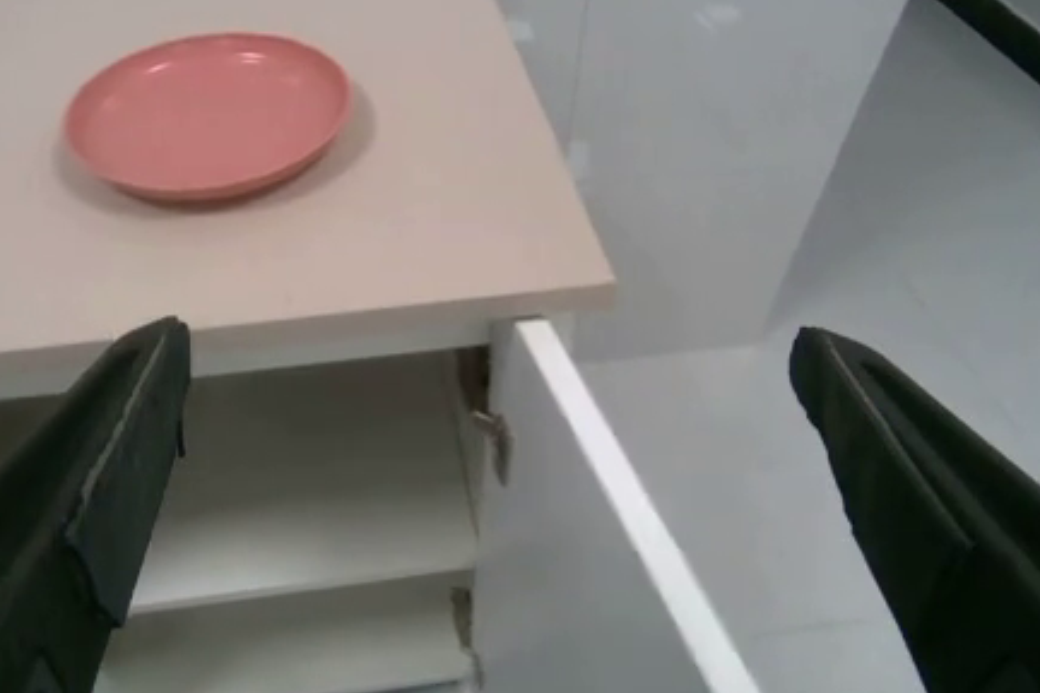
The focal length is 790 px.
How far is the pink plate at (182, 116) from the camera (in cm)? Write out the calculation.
Actual span: about 16.2 cm
Endpoints: (66, 116), (345, 116)
Span in the image = 345 - 66 = 279 px
Depth = focal length * actual span / span in the image = 790 * 16.2 / 279 = 45.9 cm
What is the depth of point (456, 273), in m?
0.407
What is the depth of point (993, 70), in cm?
180.3
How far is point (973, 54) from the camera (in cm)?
183.6
